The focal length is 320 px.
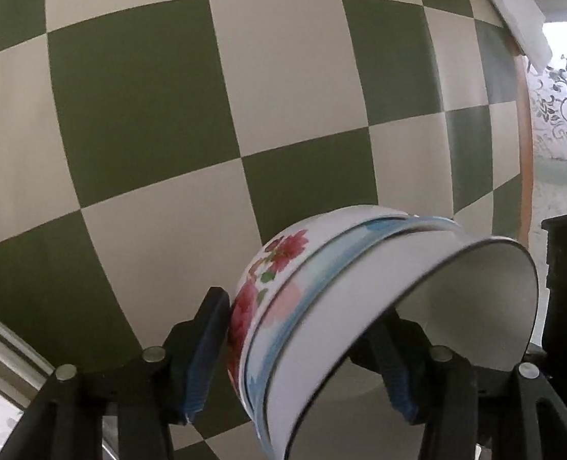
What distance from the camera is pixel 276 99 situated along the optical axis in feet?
0.451

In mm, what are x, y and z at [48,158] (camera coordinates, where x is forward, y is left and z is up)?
(100, 97, 27)

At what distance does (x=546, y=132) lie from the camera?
328mm

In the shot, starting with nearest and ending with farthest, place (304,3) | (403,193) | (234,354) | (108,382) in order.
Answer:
(108,382) < (234,354) < (304,3) < (403,193)

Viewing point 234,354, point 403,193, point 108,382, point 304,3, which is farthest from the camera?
point 403,193

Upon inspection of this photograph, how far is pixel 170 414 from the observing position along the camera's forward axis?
65mm

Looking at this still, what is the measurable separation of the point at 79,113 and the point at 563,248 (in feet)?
0.776

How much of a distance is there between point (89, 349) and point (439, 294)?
172 millimetres

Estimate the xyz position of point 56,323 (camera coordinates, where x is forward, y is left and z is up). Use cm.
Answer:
(11.7, 10.8, -4.6)

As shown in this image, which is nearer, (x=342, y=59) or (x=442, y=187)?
(x=342, y=59)

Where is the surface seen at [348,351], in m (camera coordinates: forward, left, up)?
(0.065, -0.014, -0.027)

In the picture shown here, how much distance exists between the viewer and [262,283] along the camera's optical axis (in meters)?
0.103

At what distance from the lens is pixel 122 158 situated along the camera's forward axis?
11.6cm

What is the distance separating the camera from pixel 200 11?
0.110 meters

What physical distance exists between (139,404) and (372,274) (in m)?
0.066

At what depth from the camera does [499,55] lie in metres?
0.211

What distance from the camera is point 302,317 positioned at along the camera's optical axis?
0.081 metres

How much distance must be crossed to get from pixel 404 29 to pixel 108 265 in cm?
21.2

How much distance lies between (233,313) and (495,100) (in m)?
0.277

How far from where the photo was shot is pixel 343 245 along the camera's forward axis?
9.3cm

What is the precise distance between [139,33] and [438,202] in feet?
0.699

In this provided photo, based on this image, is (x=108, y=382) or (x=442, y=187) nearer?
(x=108, y=382)

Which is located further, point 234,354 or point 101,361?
point 101,361
